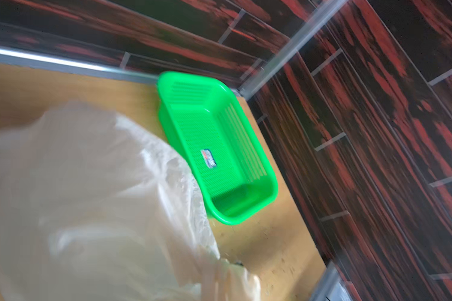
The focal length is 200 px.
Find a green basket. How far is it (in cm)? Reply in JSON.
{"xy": [208, 130], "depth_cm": 63.8}
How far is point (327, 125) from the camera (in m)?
0.70
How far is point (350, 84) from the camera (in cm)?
63.9
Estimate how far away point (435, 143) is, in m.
0.53
